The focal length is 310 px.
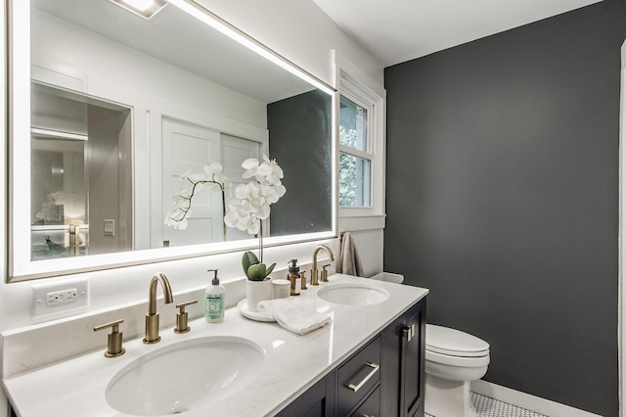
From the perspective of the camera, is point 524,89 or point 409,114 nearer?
point 524,89

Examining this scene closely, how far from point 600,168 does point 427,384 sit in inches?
63.3

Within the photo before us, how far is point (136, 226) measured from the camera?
101 cm

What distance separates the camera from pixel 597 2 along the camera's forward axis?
1762mm

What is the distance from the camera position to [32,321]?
2.51 feet

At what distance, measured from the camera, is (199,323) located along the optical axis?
1.05 m

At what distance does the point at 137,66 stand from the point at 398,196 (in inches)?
77.1

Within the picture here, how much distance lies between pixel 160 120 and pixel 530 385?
252 centimetres

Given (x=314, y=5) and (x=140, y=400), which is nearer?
(x=140, y=400)

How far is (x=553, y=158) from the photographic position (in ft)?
6.21

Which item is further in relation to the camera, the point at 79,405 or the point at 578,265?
the point at 578,265

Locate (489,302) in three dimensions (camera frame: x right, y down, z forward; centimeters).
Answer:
(119, 64, 209)

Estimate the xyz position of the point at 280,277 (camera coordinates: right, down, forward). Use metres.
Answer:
(-0.16, 0.33, 1.49)

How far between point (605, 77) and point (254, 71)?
1.95m

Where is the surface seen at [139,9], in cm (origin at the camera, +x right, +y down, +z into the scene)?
(-57, -65, 102)

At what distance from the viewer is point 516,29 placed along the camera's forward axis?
2002 mm

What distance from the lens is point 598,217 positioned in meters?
1.77

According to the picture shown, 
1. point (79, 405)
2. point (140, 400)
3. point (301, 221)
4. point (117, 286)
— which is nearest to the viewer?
point (79, 405)

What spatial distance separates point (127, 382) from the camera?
2.50 feet

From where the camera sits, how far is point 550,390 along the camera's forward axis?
1.90 m

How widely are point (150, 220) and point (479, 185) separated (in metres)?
2.01

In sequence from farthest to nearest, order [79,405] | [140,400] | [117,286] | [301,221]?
[301,221] > [117,286] > [140,400] > [79,405]

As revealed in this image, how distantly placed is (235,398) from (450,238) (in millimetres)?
1980
